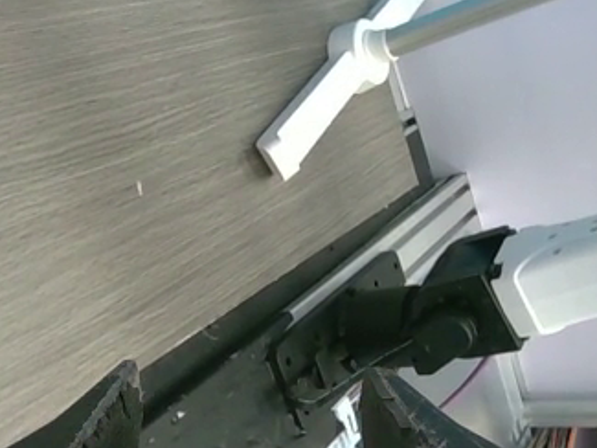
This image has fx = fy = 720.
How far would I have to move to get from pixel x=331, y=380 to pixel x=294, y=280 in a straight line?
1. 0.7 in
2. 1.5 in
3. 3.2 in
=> 3. 3.2 in
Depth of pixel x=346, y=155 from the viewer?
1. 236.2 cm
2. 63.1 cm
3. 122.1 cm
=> 2. 63.1 cm
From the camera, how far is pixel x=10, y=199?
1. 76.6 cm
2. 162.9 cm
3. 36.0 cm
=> 3. 36.0 cm
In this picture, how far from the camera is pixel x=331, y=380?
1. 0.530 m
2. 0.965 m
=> 1. 0.530 m
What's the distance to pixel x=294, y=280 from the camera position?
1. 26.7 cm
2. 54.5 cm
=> 2. 54.5 cm
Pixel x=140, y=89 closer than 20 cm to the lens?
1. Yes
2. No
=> 2. No
